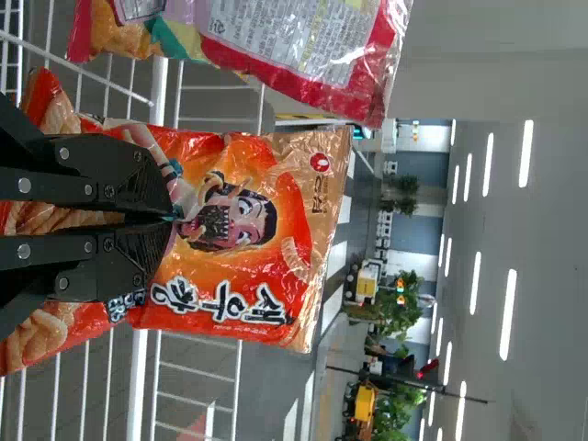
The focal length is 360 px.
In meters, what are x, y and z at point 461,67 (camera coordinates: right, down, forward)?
(0.594, -0.529, 1.264)

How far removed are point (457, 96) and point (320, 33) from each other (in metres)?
1.496

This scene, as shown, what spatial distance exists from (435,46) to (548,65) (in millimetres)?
370

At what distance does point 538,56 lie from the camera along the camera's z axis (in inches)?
44.57

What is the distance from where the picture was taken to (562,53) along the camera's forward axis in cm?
110.4

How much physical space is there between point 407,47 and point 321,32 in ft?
3.858

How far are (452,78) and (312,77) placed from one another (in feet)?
4.367

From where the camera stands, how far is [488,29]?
1.142m

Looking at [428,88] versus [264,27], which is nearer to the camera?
[264,27]

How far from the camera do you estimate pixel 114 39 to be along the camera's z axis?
231 millimetres

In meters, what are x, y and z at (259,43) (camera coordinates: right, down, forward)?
(-0.022, -0.110, 0.229)

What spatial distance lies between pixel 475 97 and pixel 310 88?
1512 millimetres

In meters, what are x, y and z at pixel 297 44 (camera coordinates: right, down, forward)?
(0.002, -0.110, 0.229)

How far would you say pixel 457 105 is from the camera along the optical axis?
5.235ft

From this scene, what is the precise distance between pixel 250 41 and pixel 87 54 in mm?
108

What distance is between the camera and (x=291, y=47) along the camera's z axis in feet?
0.755

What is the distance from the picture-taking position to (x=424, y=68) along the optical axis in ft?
4.318

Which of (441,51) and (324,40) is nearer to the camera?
(324,40)

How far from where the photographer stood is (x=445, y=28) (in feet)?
3.884

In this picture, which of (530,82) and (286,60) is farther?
(530,82)

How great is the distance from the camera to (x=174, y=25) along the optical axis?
23.6 centimetres
